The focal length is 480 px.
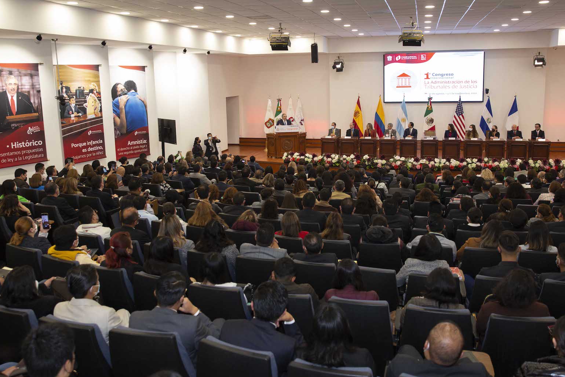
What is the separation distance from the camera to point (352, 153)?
1660 centimetres

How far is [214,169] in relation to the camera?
1073 cm

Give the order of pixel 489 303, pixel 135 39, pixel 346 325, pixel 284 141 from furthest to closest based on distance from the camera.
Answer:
pixel 284 141
pixel 135 39
pixel 489 303
pixel 346 325

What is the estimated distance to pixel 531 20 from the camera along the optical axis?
13.2 meters

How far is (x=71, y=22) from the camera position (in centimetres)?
970

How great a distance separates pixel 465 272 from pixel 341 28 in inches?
439

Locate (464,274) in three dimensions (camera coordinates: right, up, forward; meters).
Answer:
(1.79, -0.85, 4.77)

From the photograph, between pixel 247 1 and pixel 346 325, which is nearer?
pixel 346 325

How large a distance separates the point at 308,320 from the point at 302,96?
16339 mm

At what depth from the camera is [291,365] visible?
97.5 inches

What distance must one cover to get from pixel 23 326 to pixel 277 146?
1383 cm

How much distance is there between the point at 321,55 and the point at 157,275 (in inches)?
626

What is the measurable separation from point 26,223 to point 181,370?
311 centimetres

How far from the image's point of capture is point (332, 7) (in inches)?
404

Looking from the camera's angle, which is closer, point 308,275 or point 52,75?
point 308,275

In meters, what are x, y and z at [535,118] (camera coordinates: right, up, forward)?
(9.01, 2.48, 17.03)

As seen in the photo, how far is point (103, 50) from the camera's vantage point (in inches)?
492

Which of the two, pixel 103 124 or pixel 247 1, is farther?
pixel 103 124

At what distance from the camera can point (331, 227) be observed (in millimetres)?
5241

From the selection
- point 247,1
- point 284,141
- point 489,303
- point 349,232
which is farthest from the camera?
point 284,141

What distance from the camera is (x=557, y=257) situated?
449cm

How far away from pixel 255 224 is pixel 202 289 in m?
1.95

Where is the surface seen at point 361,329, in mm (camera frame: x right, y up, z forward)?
(554, -989, 3433)
